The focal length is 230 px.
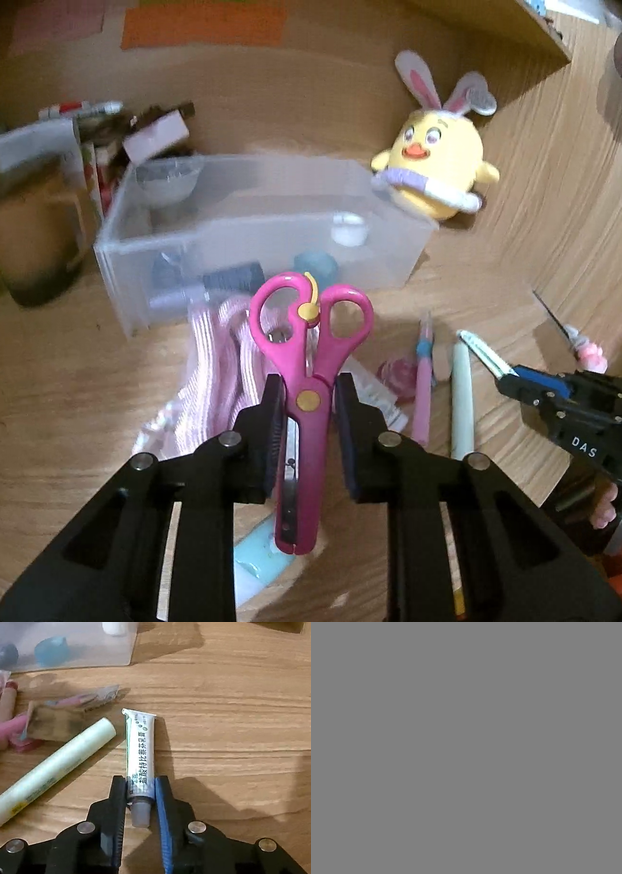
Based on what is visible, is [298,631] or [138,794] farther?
[298,631]

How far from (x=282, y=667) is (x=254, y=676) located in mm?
45

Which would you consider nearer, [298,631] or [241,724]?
[241,724]

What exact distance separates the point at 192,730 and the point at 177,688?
4.7 centimetres

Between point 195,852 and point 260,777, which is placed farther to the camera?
point 260,777

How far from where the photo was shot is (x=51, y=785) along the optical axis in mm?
137

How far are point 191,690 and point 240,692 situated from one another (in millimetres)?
44

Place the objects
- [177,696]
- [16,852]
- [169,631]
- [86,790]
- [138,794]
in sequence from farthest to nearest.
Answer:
[169,631] > [177,696] > [86,790] > [138,794] > [16,852]

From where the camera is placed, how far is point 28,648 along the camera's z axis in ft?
0.633

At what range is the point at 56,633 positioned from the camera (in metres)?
0.181

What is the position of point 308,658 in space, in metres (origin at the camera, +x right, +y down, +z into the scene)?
(0.192, -0.105, 0.223)

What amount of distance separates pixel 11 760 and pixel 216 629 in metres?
0.274

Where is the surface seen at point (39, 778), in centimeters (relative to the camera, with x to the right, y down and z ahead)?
(-6.9, 2.0, 12.6)

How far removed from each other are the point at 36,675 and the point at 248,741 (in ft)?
0.714

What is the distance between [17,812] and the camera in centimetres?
12.0

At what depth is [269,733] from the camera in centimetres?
15.7

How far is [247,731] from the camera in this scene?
160 mm

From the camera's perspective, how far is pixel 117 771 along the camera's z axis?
0.144 m

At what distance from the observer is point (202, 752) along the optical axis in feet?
0.494

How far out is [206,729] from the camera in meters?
0.163

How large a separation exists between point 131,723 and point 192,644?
14.5cm

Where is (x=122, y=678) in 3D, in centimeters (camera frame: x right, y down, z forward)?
(-2.9, -6.3, 20.2)

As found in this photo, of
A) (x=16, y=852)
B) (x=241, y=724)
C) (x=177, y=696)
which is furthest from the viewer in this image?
(x=177, y=696)
